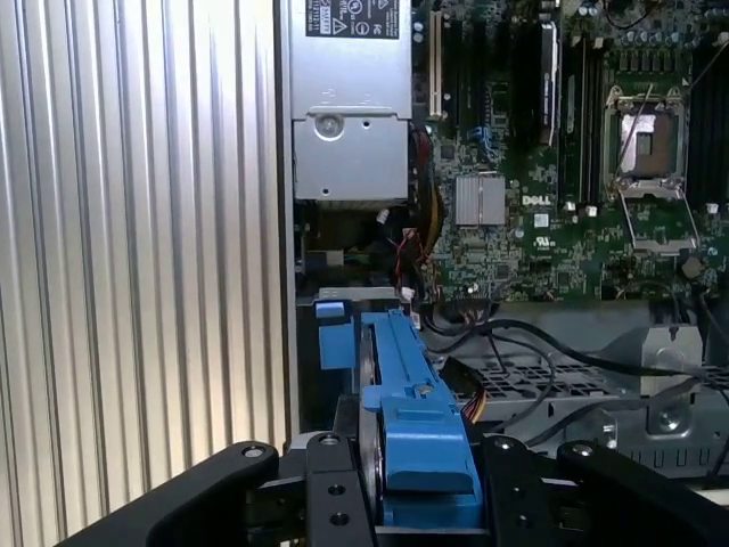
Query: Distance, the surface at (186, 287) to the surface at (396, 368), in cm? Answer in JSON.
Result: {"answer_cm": 30.5}
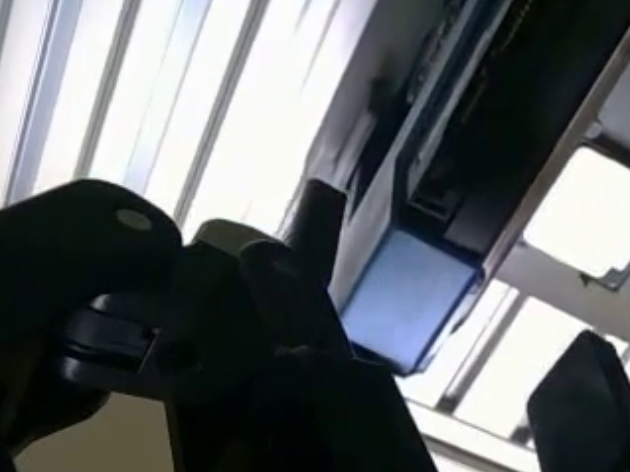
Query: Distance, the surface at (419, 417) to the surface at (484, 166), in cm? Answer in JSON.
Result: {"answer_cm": 22.5}
